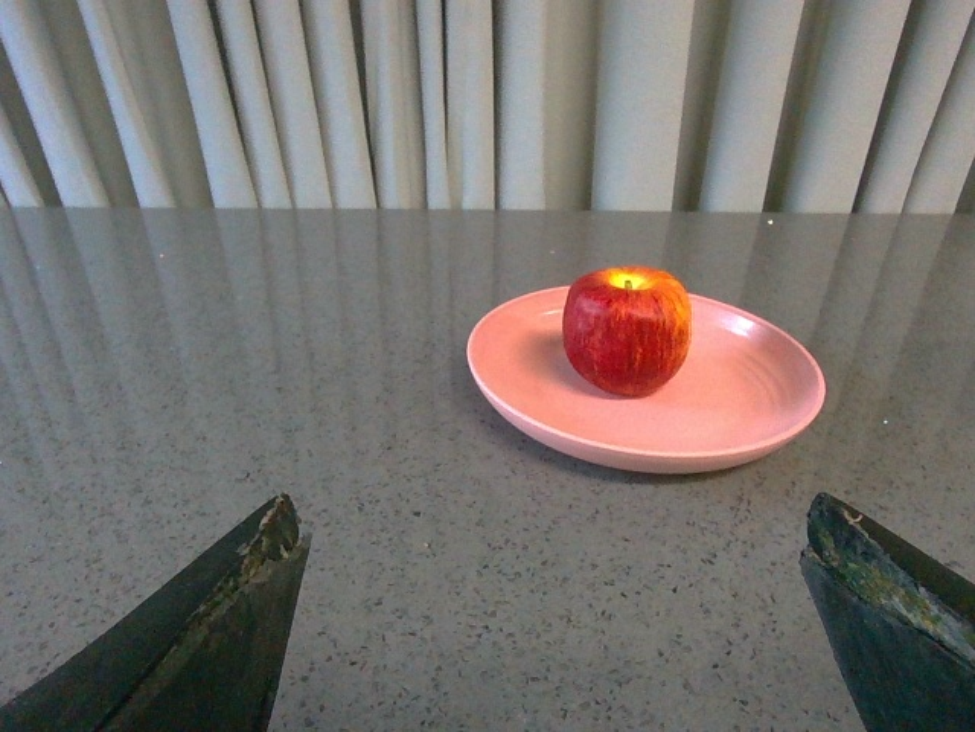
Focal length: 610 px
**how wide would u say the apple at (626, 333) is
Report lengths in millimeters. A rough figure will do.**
68

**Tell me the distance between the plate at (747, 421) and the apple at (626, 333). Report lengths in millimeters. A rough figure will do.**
84

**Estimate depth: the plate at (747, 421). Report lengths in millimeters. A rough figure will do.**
326

